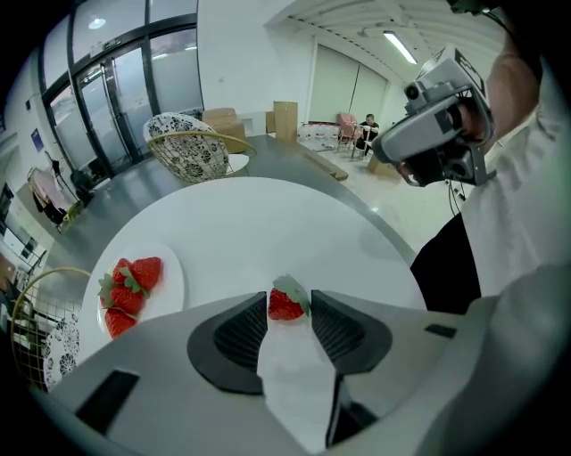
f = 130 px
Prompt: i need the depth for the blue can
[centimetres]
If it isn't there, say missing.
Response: missing

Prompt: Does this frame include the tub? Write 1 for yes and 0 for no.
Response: 0

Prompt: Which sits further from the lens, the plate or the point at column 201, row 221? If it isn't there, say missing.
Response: The point at column 201, row 221.

